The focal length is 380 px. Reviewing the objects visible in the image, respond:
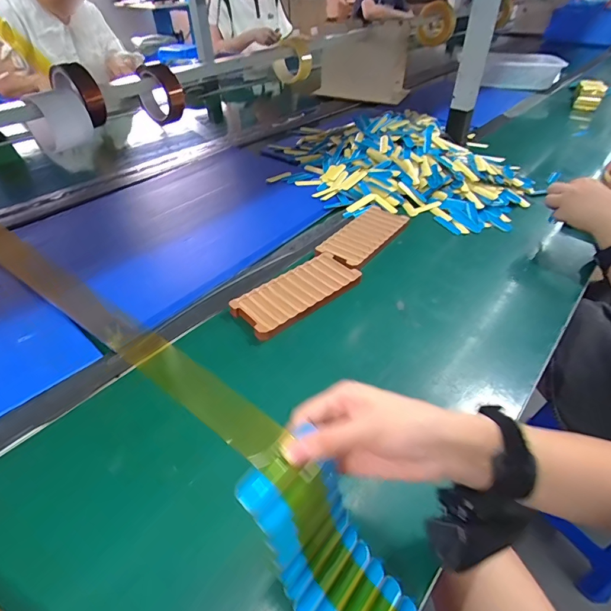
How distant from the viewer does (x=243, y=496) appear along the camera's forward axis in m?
0.206

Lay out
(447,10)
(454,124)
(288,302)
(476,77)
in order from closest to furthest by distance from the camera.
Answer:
(288,302)
(476,77)
(454,124)
(447,10)

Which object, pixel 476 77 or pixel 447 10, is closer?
pixel 476 77

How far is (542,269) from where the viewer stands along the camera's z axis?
0.585 m

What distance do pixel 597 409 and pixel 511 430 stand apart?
1.718 ft

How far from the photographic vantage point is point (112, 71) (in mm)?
1418

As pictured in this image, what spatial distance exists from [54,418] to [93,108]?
1.652 feet

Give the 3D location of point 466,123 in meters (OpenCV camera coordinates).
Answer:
(0.368, -0.416, 0.871)

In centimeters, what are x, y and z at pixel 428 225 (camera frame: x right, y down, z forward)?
(21.5, -13.9, 66.7)

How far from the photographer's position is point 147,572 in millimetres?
292

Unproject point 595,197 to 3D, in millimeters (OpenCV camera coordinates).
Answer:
(391, -146, 514)

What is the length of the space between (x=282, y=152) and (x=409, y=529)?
83.9 cm

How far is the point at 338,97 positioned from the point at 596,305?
1030 mm

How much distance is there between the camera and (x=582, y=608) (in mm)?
862

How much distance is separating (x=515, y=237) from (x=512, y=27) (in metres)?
1.576

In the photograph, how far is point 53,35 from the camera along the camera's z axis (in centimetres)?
142.7

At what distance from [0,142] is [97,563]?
4.053ft

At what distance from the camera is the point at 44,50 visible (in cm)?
143.2

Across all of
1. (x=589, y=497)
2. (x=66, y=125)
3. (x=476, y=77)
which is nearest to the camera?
(x=589, y=497)

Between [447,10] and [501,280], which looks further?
[447,10]

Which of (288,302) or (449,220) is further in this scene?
(449,220)

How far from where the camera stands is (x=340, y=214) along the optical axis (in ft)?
2.318

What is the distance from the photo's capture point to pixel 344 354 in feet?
1.486
